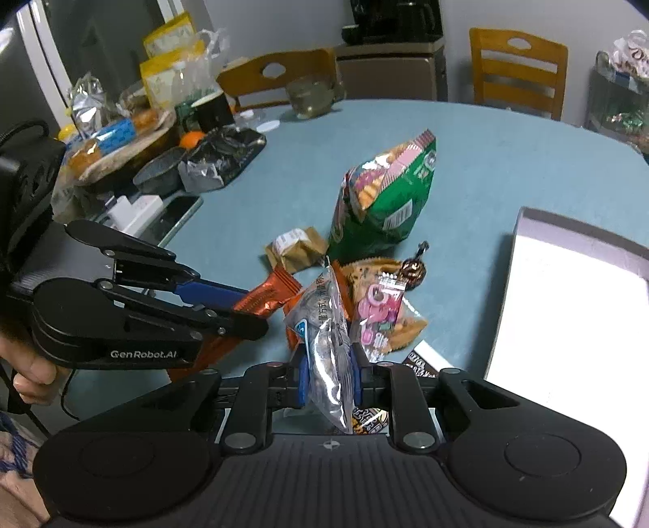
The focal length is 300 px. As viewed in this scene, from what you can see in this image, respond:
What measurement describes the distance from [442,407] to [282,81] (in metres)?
0.878

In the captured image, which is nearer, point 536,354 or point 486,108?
point 536,354

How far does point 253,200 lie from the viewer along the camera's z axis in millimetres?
417

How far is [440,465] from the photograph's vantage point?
4.9 cm

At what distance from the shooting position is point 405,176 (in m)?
0.231

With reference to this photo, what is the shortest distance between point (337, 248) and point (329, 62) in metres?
0.584

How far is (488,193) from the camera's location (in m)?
0.326

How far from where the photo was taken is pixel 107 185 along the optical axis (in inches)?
19.54

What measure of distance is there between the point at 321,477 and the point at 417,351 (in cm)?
18.7

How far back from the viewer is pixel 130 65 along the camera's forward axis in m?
0.746

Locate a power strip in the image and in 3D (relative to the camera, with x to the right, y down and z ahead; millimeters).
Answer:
(134, 209), at (-359, -120, 450)

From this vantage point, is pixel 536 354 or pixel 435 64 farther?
pixel 435 64

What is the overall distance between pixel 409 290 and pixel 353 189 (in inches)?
4.01

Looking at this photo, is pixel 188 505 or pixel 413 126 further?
pixel 413 126

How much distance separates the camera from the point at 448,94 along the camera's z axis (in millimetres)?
1206

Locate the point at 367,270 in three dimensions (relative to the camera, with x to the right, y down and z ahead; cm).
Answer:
(2.7, -0.5, 23.1)

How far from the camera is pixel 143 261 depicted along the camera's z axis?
16.9 cm

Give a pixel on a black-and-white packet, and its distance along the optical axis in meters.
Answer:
(418, 360), 0.213 meters

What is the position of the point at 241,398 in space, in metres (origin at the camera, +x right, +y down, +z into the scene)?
(-0.024, 0.032, 0.072)

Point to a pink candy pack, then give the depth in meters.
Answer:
[379, 311], 0.217 meters
